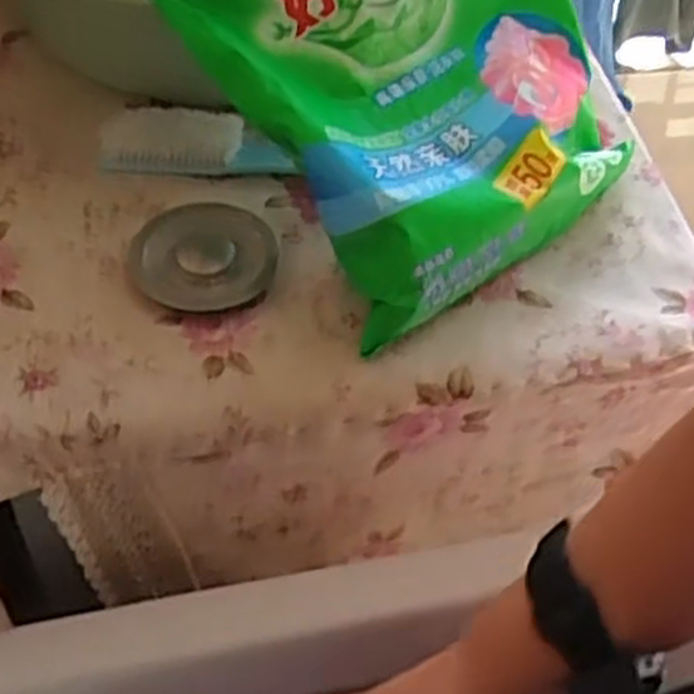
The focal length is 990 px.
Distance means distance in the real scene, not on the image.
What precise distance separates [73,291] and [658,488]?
0.324 m

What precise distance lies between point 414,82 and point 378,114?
1.31 inches

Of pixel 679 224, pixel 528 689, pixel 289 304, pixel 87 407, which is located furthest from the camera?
pixel 679 224

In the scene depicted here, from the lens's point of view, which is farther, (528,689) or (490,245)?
(490,245)

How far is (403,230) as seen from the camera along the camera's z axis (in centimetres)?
50.7

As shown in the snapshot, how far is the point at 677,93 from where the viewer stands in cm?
195.3

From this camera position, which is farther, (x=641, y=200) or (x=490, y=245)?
(x=641, y=200)

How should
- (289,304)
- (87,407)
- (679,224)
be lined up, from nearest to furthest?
(87,407)
(289,304)
(679,224)

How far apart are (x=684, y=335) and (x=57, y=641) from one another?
376 millimetres

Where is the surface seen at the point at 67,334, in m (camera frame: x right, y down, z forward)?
(-0.148, -0.007, 0.534)

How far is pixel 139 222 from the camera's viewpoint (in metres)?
0.594

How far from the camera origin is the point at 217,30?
52.0cm

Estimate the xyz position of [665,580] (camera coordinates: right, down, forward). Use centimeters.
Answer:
(14.2, 10.4, 44.1)

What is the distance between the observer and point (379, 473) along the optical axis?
57.7 centimetres

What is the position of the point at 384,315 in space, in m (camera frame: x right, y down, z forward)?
(0.020, -0.017, 0.520)

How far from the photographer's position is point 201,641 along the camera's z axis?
0.542 metres

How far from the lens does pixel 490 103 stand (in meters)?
0.560

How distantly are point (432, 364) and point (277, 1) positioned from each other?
0.713 feet

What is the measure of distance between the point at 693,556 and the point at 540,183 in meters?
0.218

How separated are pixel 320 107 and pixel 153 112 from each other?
154 mm

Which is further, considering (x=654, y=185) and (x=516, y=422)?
(x=654, y=185)

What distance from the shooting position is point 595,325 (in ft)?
1.841

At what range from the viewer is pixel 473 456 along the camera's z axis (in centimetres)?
58.7
